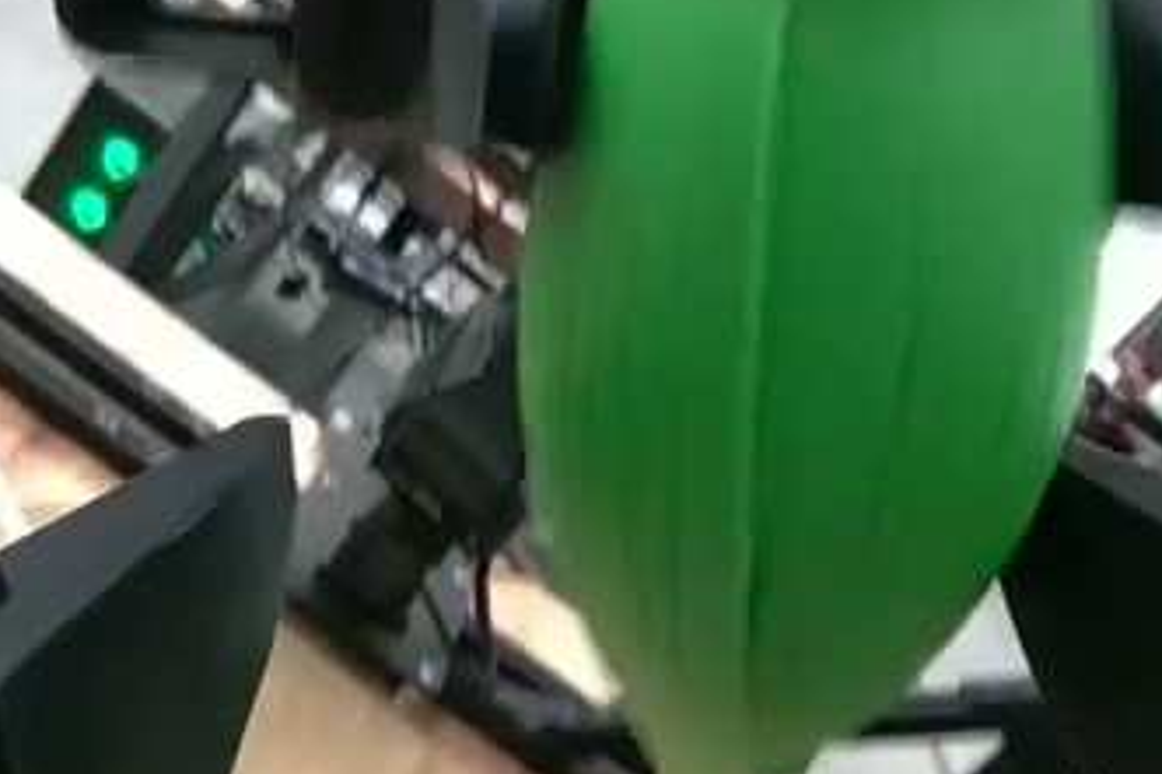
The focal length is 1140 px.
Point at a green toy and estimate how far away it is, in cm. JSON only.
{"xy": [820, 204], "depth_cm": 7.5}
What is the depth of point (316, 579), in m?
0.65
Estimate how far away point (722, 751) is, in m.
0.10
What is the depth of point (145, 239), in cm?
198.3
